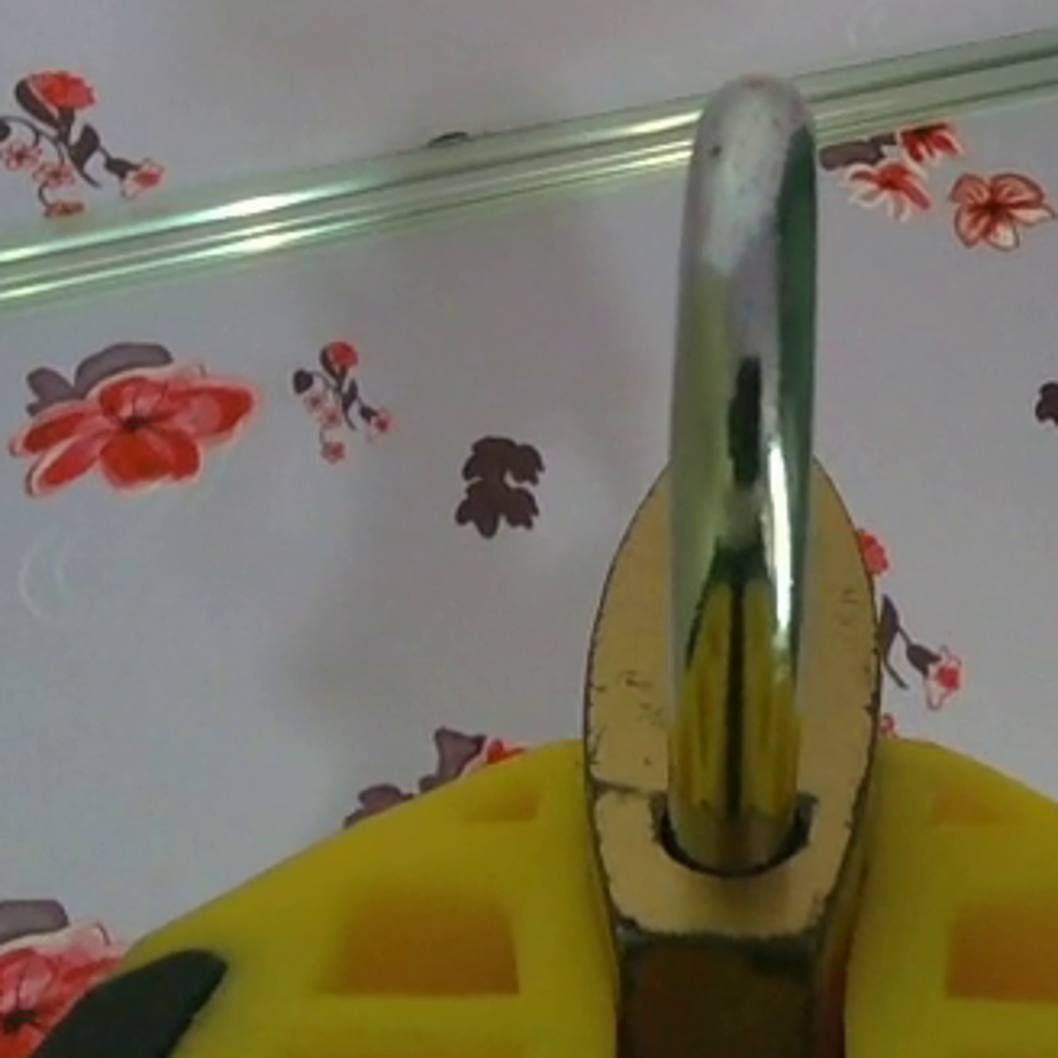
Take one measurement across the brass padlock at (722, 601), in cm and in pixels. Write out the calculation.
Real size ≈ 1.9 cm
Opposite edges: (604, 595), (871, 610)
Apparent size = sqrt((871 - 604)^2 + (610 - 595)^2) = 267 px
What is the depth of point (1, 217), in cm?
66.3
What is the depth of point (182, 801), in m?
0.582
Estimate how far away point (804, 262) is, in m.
0.072
